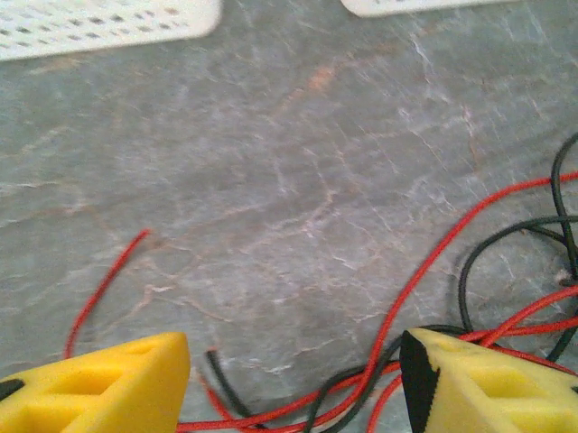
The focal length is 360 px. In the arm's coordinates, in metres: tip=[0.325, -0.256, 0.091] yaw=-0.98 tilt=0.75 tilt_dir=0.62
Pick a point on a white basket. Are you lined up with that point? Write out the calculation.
White basket: at (37, 27)
Where the gripper would land if it went straight down: (296, 338)
Error right in the picture ≈ -0.141 m
Error up in the picture ≈ 0.167 m
Picture right, in the arm's axes = (cos(yaw), sin(yaw)) = (cos(-0.98), sin(-0.98)) = (0.557, -0.830)
Picture up, in the arm's axes = (-sin(yaw), cos(yaw)) = (0.830, 0.557)
Move = error right · picture right + error up · picture up = -0.141 · (0.557, -0.830) + 0.167 · (0.830, 0.557) = (0.060, 0.210) m
New position = tip + move = (0.325, -0.256) + (0.060, 0.210) = (0.385, -0.046) m
Distance to move = √(0.060² + 0.210²) = 0.218 m
Lined up (within 0.02 m)? 0.218 ≥ 0.02, so no
